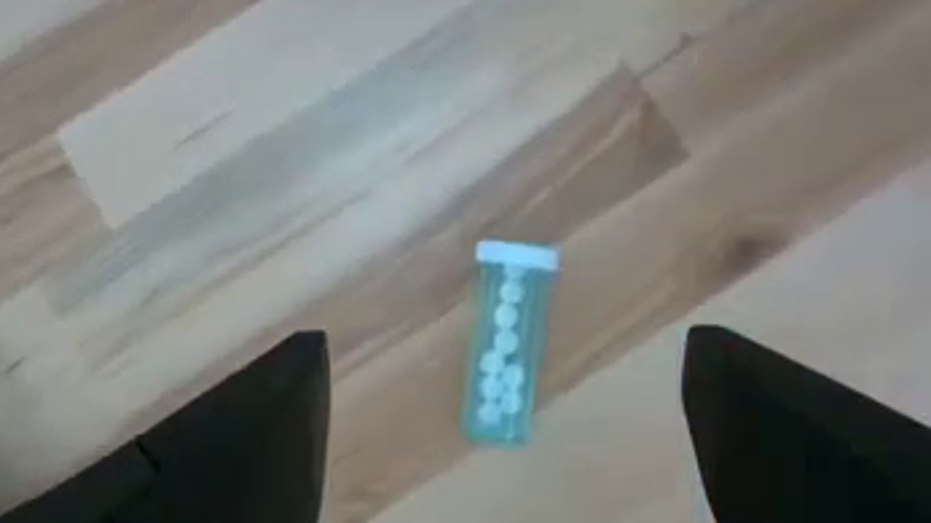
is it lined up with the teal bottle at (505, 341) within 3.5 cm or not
No
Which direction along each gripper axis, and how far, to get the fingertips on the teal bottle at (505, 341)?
1.5 cm right, 7.8 cm down, 15.4 cm forward
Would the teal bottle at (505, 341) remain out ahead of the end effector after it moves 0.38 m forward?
No
